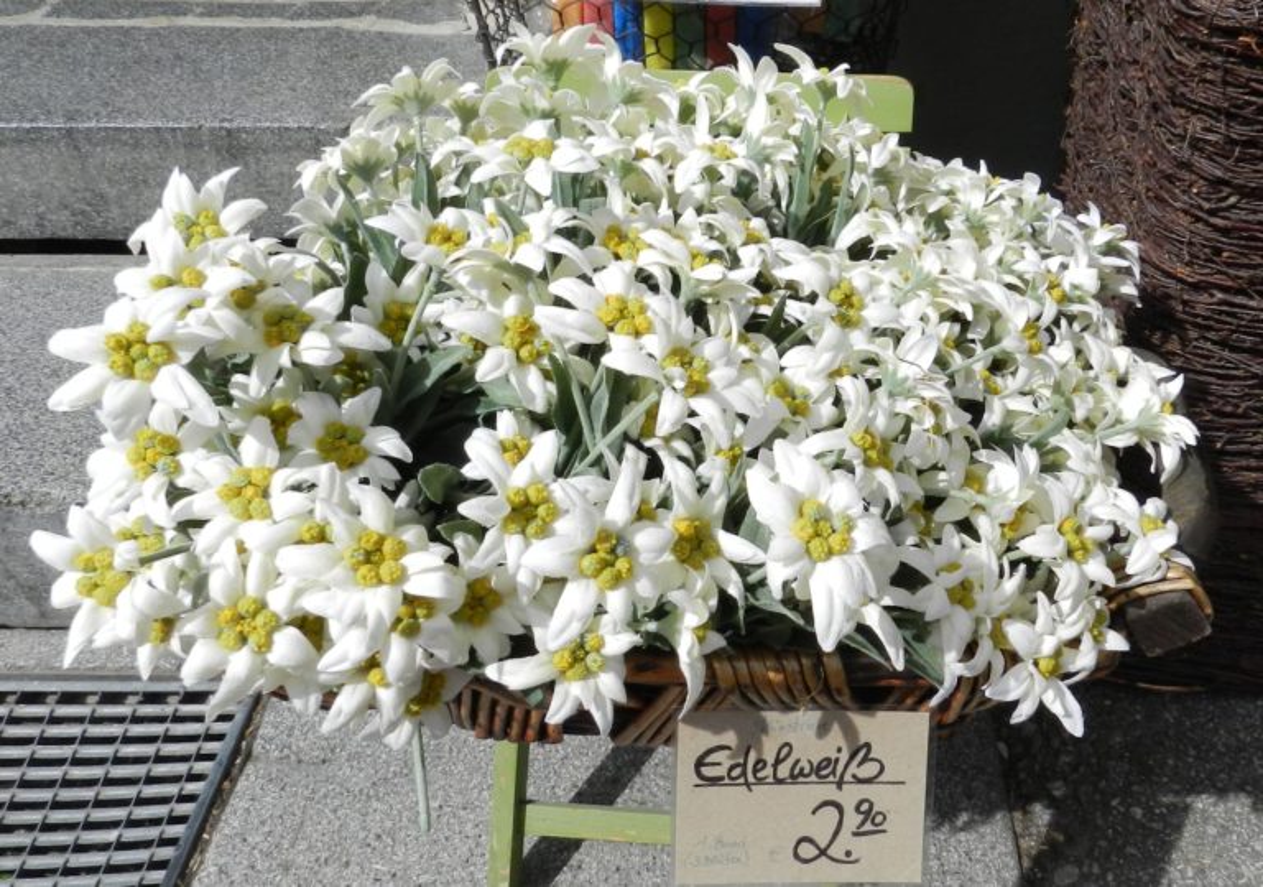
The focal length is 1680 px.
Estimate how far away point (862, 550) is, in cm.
86.8
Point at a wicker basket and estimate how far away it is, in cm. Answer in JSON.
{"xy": [765, 682], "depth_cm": 92.9}
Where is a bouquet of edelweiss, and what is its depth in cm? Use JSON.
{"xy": [615, 407], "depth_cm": 95.5}
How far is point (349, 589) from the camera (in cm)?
85.3
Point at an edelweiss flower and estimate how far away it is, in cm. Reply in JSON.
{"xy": [826, 547], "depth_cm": 86.4}
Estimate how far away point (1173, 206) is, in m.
1.327
